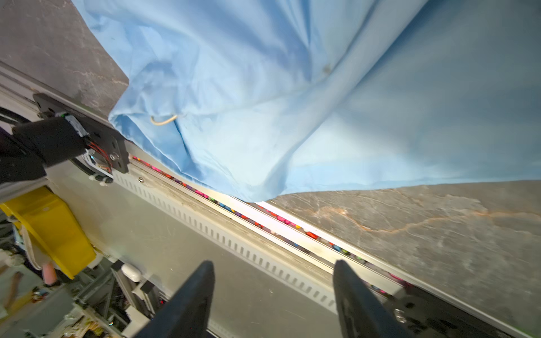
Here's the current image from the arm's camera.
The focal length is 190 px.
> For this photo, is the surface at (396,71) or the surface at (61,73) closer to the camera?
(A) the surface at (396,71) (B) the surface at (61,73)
(A)
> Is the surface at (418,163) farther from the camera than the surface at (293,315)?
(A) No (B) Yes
(A)
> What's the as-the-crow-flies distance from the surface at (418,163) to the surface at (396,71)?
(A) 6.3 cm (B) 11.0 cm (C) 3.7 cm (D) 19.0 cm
(A)
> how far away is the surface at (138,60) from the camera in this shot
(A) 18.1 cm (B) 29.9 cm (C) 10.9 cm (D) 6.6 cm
(A)
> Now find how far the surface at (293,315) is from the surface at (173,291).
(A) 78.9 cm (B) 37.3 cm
(B)
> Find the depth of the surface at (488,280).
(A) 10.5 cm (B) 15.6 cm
(B)
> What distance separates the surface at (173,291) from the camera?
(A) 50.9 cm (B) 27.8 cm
(A)
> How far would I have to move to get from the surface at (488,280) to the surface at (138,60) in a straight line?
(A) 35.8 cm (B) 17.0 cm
(A)
